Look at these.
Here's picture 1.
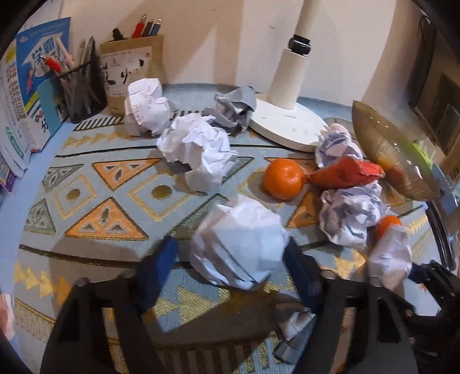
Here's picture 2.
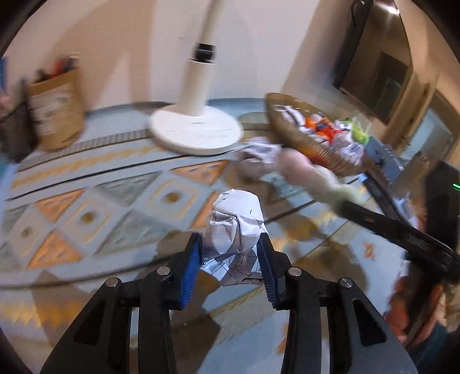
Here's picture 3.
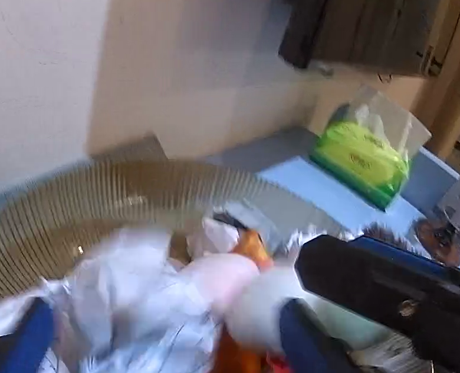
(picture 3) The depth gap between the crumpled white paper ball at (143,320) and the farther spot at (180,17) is six inches.
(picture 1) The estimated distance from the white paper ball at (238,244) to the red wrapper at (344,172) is four inches.
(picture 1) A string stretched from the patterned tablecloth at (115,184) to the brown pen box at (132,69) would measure six inches.
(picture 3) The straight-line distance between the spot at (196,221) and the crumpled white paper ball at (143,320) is five inches.
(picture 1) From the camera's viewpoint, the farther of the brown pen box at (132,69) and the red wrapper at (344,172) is the brown pen box.
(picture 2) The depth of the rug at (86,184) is six inches.
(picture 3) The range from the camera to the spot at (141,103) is twelve inches.
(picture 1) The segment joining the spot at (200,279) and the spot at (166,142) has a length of five inches.
